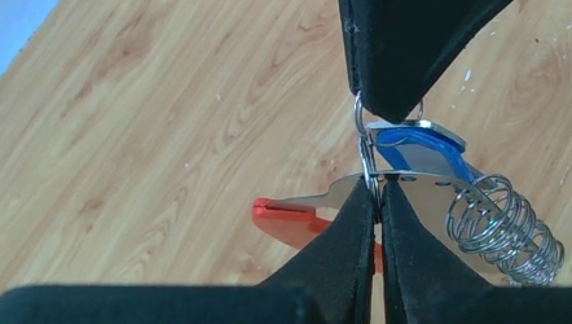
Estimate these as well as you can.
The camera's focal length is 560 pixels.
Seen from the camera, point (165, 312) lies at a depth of 3.6 centimetres.
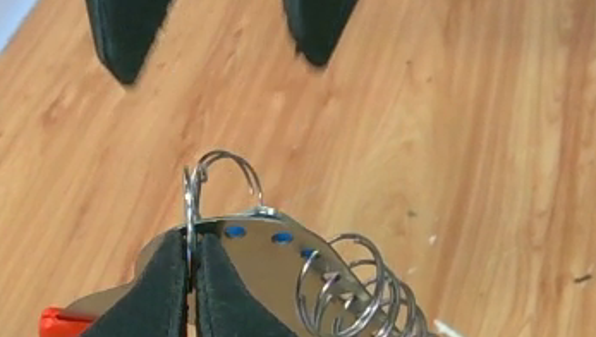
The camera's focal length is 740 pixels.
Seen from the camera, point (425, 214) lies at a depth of 51.3 centimetres.
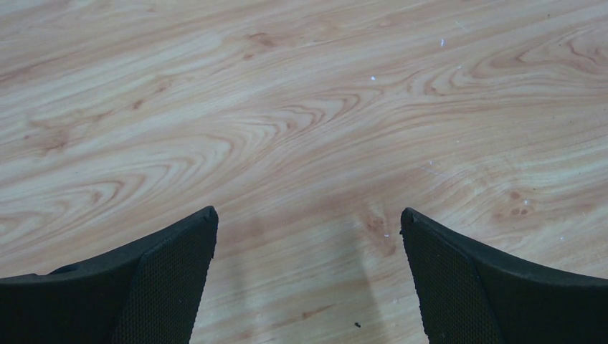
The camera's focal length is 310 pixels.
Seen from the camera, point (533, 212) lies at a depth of 19.3 centimetres.
